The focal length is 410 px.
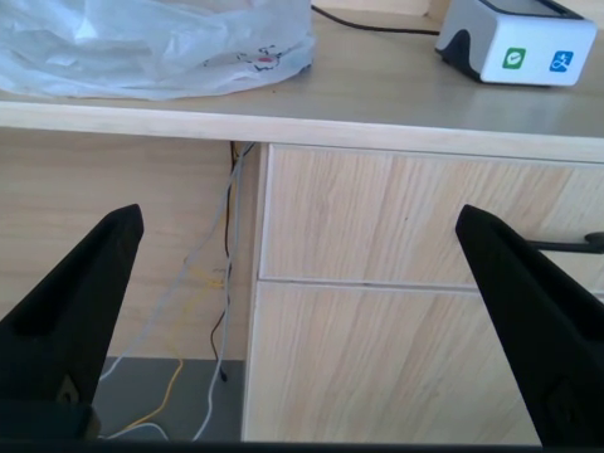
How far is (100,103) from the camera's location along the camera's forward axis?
0.250m

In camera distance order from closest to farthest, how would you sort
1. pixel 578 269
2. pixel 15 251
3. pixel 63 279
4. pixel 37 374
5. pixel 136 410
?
pixel 37 374 → pixel 63 279 → pixel 578 269 → pixel 15 251 → pixel 136 410

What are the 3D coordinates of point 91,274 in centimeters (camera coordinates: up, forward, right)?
(-1.2, 9.1, -5.0)

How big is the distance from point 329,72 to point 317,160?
0.097m

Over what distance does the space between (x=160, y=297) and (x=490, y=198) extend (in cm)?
88.2

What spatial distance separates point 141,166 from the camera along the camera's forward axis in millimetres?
776

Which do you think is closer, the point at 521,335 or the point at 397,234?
the point at 521,335

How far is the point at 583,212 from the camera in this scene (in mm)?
321

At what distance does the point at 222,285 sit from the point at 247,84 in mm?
748

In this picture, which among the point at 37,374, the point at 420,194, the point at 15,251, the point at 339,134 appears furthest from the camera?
the point at 15,251

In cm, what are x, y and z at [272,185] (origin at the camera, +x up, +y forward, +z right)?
(2.8, 28.5, -2.2)

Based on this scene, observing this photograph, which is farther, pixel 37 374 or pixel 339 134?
pixel 339 134

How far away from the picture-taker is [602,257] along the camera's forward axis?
1.168 ft

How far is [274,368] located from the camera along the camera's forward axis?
1.413 feet

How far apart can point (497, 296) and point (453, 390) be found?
431 millimetres

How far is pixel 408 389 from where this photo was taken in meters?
0.476

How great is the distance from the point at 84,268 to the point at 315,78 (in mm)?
257

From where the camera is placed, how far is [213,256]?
3.021 feet

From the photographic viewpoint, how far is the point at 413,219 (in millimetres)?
312

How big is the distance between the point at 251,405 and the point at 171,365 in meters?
0.714

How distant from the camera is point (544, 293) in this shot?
9.5 centimetres

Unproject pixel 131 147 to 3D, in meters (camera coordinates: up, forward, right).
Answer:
(0.151, 0.756, -0.330)

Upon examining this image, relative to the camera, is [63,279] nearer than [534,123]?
Yes
